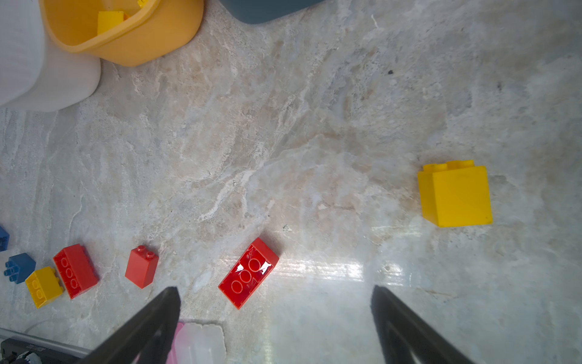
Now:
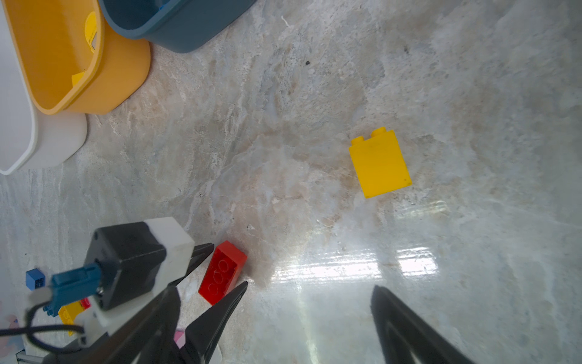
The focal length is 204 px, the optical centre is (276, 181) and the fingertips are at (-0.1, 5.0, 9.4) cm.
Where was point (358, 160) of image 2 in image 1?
[440, 188]
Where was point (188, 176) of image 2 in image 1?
[223, 160]
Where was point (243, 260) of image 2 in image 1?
[275, 261]
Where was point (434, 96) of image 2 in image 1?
[516, 140]
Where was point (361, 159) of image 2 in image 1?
[444, 188]
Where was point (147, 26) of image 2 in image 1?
out of view
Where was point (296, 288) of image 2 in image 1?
[327, 299]
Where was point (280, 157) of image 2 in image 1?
[337, 163]
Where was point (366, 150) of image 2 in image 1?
[451, 180]
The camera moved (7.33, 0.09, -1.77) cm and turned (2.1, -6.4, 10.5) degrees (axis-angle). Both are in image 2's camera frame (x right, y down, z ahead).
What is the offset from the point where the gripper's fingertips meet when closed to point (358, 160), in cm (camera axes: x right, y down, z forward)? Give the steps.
Same point in image 1: (440, 188)
Lens distortion: small
Corrected for the turn = (440, 188) rotated by (-2.1, 6.4, -10.5) degrees = (480, 161)
Shift in x = 480 − 358 = 122 px
Pixels from centre = 480 − 276 = 204 px
Depth = (focal length × move right − pixels from centre × move ahead) ÷ shift = (204 × 7.33 − 204 × (-1.77)) ÷ 122 = (1495.32 − (-361.08)) ÷ 122 = 1856.4 ÷ 122 = 15.2 cm
Right of the camera = (x − centre x) × depth ÷ focal length = (358 − 276) × 15.2 ÷ 204 = 6.1 cm
Down from the camera = (y − centre y) × depth ÷ focal length = (160 − 181) × 15.2 ÷ 204 = -1.6 cm
From the fingertips = (right, down, depth) − fingertips = (6.1, -1.6, 15.2) − (-0.1, 5.0, 9.4) = (6.2, -6.6, 5.8) cm
Between the fingers? no
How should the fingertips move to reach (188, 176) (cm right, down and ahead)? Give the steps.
Same point in image 1: (223, 160)
Lens distortion: small
Corrected for the turn = (223, 160) rotated by (-2.1, 6.4, -10.5) degrees = (245, 176)
Shift in x = 245 − 188 = 57 px
Pixels from centre = 245 − 276 = -31 px
Depth = (focal length × move right − pixels from centre × move ahead) ÷ shift = (204 × 7.33 − (-31) × (-1.77)) ÷ 57 = (1495.32 − 54.87) ÷ 57 = 1440.45 ÷ 57 = 25.3 cm
Right of the camera ≈ -10.8 cm
Down from the camera ≈ -0.6 cm
From the fingertips = (right, down, depth) − fingertips = (-10.8, -0.6, 25.3) − (-0.1, 5.0, 9.4) = (-10.7, -5.6, 15.9) cm
Between the fingers? no
